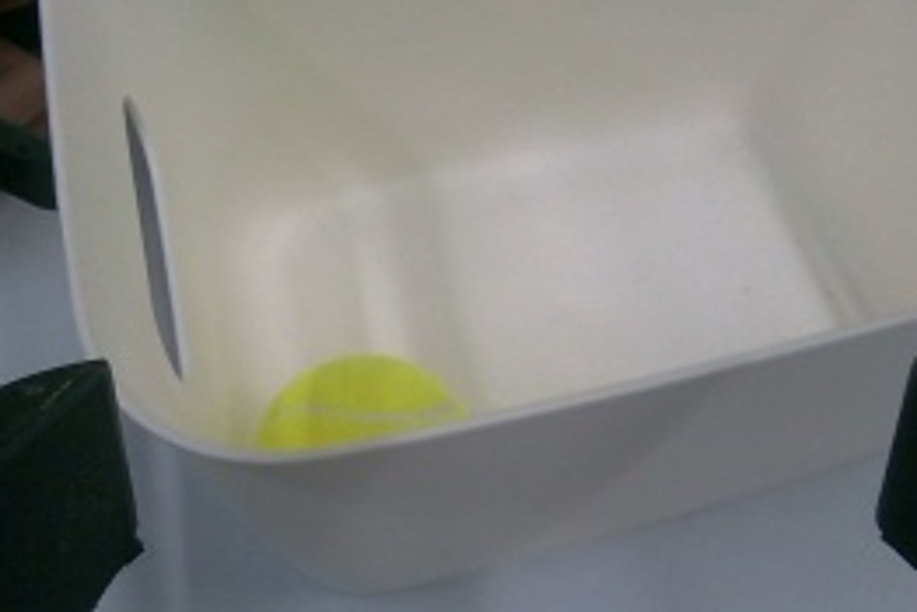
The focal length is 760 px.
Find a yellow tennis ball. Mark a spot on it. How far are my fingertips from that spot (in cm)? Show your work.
Where the fingertips would meet: at (510, 442), depth ≈ 11.2 cm
Yellow tennis ball: at (358, 403), depth ≈ 27.6 cm
Ahead = object depth - fingertip depth = 27.6 - 11.2 = 16.4 cm
Right of the fingertips ≈ -4.2 cm
Down from the fingertips ≈ -0.4 cm
Distance = √(ahead² + right² + down²) = √(16.4² + (-4.2)² + (-0.4)²) = 16.9 cm
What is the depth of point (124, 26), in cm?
20.1
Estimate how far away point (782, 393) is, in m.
0.15
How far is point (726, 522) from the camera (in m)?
0.26
